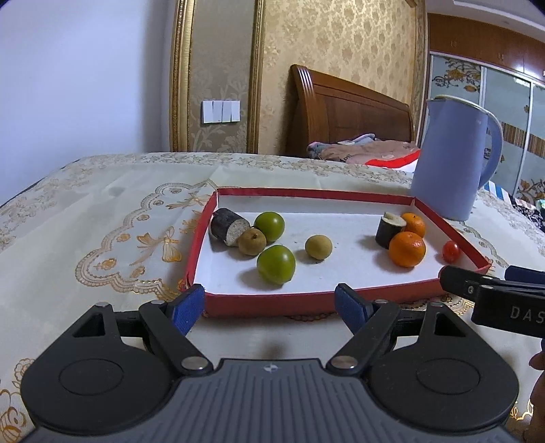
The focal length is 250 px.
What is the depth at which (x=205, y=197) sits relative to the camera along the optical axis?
0.376 meters

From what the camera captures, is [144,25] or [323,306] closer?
[323,306]

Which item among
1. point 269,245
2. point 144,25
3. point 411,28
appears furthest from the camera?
point 411,28

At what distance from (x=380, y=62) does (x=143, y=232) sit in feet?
7.252

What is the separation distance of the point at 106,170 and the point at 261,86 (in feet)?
2.724

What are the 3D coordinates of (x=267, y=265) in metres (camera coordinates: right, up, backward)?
(-0.002, -0.033, -0.217)

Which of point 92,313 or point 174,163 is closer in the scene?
point 92,313

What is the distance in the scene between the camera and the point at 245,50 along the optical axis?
874 millimetres

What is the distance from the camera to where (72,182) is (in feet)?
1.415

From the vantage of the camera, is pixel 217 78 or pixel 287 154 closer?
pixel 217 78

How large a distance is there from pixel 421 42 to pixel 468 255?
319.3 centimetres

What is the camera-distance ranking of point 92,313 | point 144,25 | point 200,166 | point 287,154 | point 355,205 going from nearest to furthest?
point 92,313, point 355,205, point 200,166, point 144,25, point 287,154

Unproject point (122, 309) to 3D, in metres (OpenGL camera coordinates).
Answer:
(-0.124, -0.070, -0.180)

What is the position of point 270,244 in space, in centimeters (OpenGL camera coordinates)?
(0.1, -2.0, -28.6)

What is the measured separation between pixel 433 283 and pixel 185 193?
37.2 centimetres

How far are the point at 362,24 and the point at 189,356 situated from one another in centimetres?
209.7

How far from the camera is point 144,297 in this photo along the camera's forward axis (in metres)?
0.195

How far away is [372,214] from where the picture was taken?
37.0 centimetres

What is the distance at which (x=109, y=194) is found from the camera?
0.383 metres

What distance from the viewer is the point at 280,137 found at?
125.4 centimetres

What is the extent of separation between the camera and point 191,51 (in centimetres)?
73.8

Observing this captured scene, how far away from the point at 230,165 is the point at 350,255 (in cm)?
36.6

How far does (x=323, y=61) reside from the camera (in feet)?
4.105
